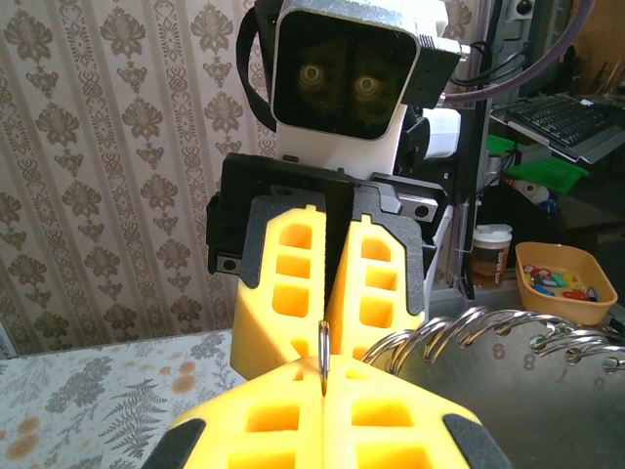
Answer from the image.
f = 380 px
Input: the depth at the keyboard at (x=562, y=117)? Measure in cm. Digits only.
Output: 72.8
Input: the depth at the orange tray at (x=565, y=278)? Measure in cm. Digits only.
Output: 87.1
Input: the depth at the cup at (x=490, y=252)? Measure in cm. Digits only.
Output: 84.4
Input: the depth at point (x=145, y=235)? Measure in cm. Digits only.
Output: 75.2
